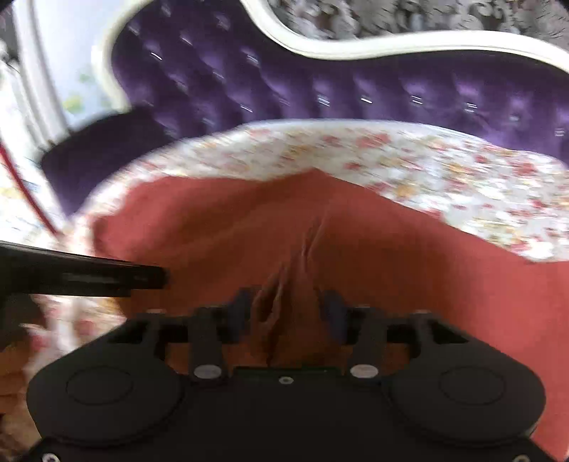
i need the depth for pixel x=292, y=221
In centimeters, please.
That's 23.5 centimeters.

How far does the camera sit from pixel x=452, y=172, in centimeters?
That's 28.6 centimeters.

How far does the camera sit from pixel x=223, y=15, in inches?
Estimated at 18.2 inches.

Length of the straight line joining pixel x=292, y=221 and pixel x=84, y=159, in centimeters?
I'd say 57.9 centimeters.

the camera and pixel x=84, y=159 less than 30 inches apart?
yes

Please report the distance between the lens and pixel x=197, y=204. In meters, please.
0.294 meters from the camera.

